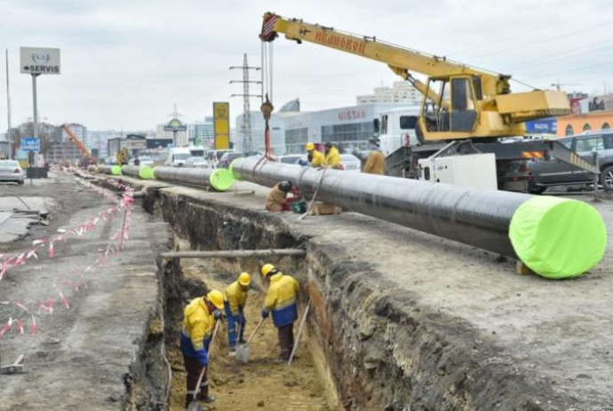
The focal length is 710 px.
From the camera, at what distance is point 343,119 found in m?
68.2

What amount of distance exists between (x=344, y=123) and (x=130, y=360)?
6322 centimetres

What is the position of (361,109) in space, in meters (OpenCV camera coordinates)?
(4.99, -8.73, 65.06)

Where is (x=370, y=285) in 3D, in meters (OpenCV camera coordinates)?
(0.64, 0.80, 7.17)

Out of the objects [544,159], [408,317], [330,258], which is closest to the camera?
[408,317]

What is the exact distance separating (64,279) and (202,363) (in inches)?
92.6

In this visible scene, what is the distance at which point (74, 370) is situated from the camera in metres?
5.43

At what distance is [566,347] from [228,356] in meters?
6.25

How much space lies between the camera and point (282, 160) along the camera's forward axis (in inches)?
1092

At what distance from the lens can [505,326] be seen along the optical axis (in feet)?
16.9

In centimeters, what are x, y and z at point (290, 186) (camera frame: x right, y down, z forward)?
(-31, -38, 1423)

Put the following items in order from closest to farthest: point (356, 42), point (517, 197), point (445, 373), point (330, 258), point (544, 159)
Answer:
1. point (445, 373)
2. point (517, 197)
3. point (330, 258)
4. point (544, 159)
5. point (356, 42)

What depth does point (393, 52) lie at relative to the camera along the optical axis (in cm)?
1656

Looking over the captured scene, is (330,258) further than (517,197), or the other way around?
(330,258)

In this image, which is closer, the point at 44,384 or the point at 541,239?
the point at 44,384

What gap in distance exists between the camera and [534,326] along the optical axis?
5.08 meters

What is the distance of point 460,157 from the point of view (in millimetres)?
12914

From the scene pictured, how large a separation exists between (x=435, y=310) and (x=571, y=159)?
9.66 metres

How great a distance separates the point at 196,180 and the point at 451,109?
11.9 meters

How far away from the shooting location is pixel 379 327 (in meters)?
6.30

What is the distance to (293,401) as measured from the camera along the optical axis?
27.4ft

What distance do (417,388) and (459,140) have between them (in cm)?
1009

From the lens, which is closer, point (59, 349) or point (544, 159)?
point (59, 349)
